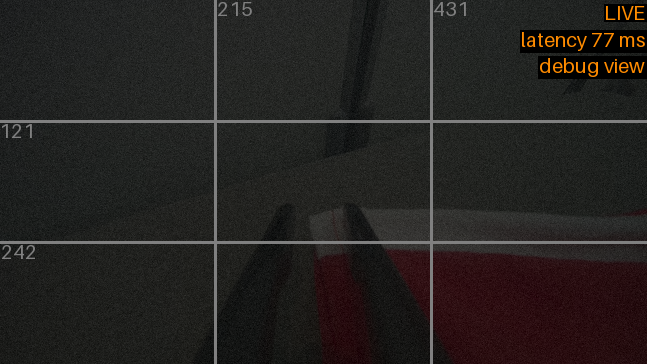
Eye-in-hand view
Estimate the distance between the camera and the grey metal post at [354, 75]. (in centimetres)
46.3 cm.
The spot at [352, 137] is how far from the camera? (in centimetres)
56.5 cm.
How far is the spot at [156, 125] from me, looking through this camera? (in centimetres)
34.0 cm.
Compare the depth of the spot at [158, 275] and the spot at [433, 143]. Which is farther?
The spot at [433, 143].
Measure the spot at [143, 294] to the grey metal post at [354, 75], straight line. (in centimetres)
46.5 cm.
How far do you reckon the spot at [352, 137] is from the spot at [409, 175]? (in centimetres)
39.5 cm.
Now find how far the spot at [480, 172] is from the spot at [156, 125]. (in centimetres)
39.8 cm.
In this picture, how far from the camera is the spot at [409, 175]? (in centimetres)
18.6 cm.
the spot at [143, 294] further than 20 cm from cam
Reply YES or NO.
NO.
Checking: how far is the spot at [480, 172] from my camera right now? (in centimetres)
21.0 cm.
